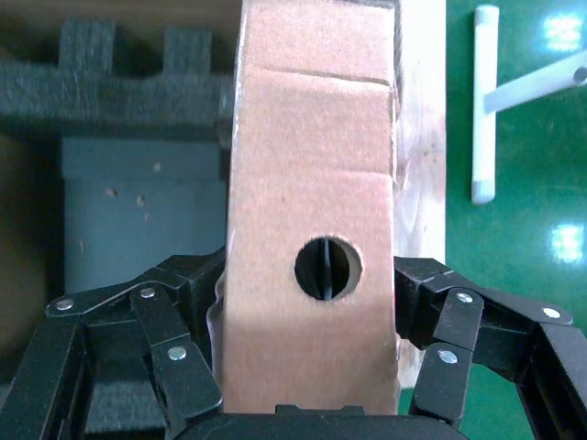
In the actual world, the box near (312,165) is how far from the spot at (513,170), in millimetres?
The segment joining the box near (312,165) and the spot at (513,170) has a length of 1136 millimeters.
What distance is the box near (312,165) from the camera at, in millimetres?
The camera is separated from the box near (312,165) by 122 millimeters.
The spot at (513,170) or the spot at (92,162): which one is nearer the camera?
Between the spot at (513,170) and the spot at (92,162), the one that comes first in depth is the spot at (92,162).
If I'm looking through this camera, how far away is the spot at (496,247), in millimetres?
Measured from the camera, the spot at (496,247) is 1099 millimeters away.
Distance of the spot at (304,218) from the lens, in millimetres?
From where the picture was taken, the spot at (304,218) is about 121 millimeters away.
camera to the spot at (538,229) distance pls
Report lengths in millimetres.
From the viewpoint of this photo, the spot at (538,229) is 1119 millimeters away.
